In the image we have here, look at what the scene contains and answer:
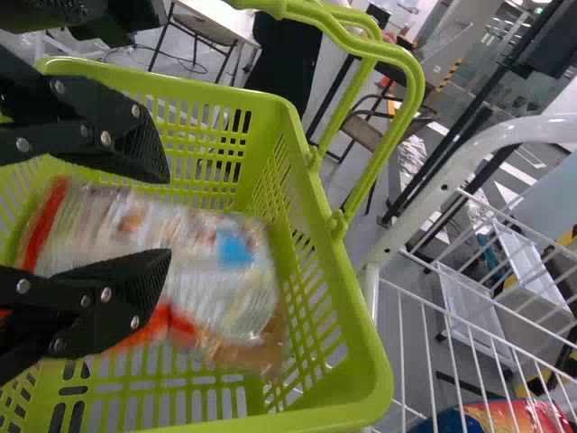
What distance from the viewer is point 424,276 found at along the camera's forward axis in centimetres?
211.4

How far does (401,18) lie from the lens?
5.756 ft

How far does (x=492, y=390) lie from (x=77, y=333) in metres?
2.037

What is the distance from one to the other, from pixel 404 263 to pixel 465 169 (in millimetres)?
1982

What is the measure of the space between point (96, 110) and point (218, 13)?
5.278 feet

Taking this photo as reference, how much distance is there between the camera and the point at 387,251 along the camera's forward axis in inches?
12.39

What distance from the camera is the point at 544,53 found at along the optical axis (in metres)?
1.580

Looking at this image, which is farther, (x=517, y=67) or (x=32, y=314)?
(x=517, y=67)

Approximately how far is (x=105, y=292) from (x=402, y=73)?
135.4 cm

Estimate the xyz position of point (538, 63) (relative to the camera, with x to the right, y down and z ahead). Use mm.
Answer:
(1121, -689, 1603)

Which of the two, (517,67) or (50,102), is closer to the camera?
(50,102)

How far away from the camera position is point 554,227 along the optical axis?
6.417ft

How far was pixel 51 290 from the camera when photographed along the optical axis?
0.109 m

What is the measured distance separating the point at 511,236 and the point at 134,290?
209.2 cm

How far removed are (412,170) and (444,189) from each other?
3.150 meters

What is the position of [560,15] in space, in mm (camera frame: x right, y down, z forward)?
(1152, -857, 1520)

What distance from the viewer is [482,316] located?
1.874 meters

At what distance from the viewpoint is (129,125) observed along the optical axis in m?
0.137

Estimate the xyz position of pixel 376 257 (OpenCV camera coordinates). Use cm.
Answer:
(7.4, 3.8, 31.6)

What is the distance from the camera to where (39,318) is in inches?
4.60
